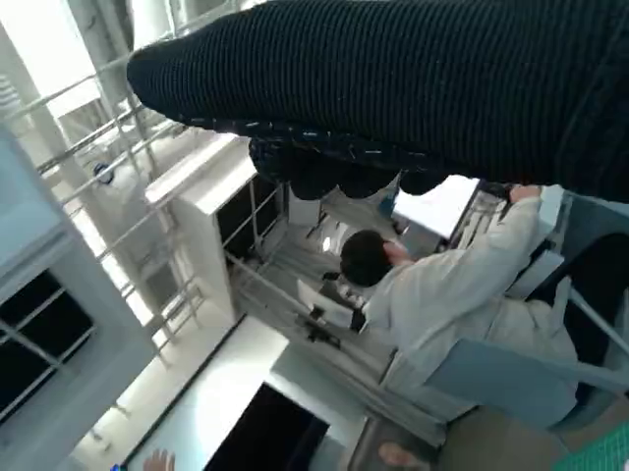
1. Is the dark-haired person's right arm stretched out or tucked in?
The arm is stretched out.
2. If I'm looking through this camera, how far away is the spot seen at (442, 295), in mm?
1069 mm
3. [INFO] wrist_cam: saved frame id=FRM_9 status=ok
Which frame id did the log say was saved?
Frame id FRM_9
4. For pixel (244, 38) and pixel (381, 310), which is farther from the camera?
pixel (381, 310)
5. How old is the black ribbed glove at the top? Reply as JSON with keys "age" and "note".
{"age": null, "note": "can't tell the glove's age from a photo"}
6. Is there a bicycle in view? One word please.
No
